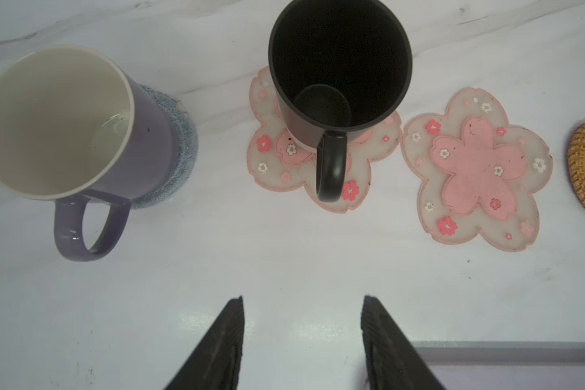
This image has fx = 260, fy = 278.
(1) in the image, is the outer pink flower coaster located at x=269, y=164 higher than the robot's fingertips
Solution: Yes.
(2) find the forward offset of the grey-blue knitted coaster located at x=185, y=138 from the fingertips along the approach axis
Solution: 16.3 cm.
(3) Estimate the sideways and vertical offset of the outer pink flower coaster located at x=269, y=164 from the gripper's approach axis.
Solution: Left: 3.2 cm / down: 2.3 cm.
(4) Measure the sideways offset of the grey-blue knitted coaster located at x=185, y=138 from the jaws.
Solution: Left: 10.9 cm.
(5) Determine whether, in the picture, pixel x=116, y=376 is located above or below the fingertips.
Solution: Below.
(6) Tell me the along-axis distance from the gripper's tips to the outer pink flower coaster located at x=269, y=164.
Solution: 15.8 cm.
